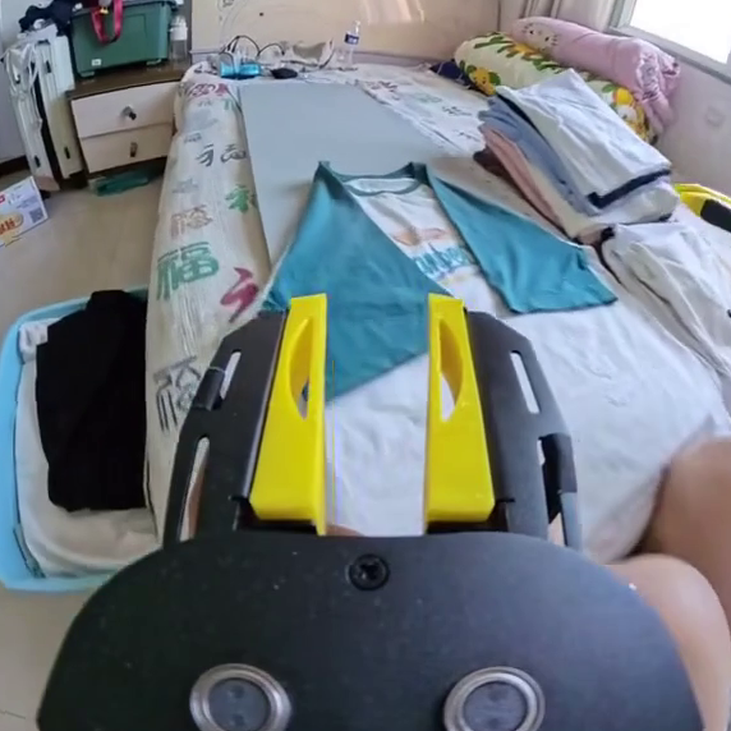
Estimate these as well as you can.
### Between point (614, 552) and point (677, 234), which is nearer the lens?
Point (614, 552)

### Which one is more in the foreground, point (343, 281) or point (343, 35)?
Point (343, 281)

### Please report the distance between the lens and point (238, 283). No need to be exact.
Around 38 cm

